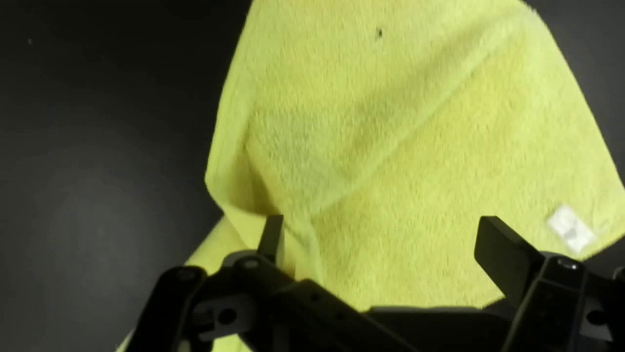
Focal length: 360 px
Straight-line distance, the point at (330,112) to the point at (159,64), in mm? It's about 114 mm.
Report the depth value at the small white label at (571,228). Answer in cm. About 25 cm.
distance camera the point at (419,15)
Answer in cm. That's 22 cm.
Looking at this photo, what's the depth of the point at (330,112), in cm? The depth is 23 cm.
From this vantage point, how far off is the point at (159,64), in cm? Maybe 23 cm.
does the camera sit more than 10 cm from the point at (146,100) yep
